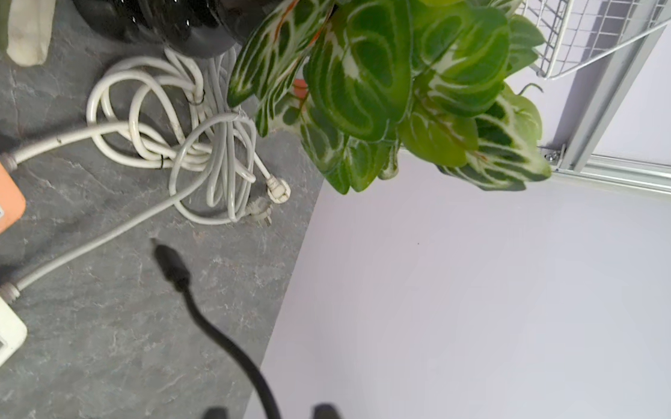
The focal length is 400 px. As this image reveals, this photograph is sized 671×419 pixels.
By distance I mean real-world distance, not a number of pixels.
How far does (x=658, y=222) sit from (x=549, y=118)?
21.9 centimetres

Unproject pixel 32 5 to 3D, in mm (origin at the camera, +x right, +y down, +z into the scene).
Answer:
(-190, -121, 221)

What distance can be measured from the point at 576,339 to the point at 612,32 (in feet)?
1.38

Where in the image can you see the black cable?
(174, 267)

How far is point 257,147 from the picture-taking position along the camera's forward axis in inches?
21.01

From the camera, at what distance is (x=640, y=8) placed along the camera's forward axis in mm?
430

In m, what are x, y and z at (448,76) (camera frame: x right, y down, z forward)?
(0.040, -0.047, 0.161)

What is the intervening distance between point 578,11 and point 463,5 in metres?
0.42

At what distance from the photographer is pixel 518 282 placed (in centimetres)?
72.4

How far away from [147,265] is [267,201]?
197 millimetres

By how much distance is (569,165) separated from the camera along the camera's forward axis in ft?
2.37

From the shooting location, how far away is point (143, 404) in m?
0.42

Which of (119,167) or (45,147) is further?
(119,167)

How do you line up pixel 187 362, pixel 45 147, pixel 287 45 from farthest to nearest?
pixel 187 362
pixel 45 147
pixel 287 45

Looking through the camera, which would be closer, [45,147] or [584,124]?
[45,147]

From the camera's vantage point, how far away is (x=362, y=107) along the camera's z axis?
140 mm

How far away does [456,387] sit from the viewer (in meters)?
0.70

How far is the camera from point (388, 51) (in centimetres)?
12.9
